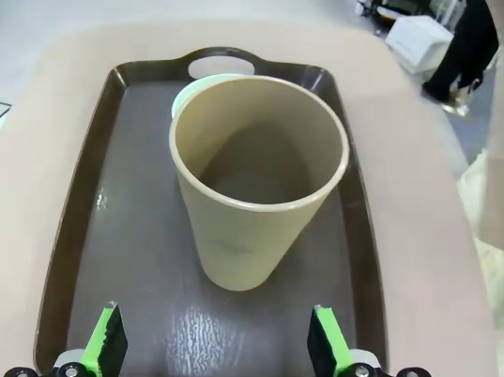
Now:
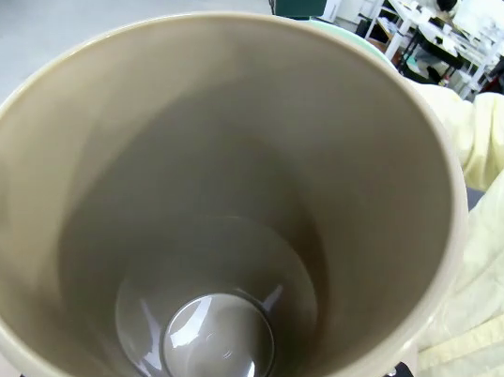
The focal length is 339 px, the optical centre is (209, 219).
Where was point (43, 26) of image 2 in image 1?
[20, 28]
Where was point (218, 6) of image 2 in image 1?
out of view
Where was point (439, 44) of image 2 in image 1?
out of view
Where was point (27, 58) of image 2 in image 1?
[10, 60]
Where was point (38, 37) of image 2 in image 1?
[17, 38]
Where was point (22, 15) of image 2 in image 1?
out of view
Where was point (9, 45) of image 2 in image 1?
out of view
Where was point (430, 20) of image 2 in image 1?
out of view
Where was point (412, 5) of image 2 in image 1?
out of view
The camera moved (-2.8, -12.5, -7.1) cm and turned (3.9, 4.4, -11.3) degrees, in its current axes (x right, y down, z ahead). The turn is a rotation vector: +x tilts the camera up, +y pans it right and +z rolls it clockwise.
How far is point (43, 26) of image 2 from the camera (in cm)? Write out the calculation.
Same point in image 1: (20, 28)
Lens distortion: too large to triangulate
Depth ~ 226.6 cm
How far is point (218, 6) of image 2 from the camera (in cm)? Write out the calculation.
Same point in image 1: out of view, so can't triangulate
Depth ~ 276.4 cm
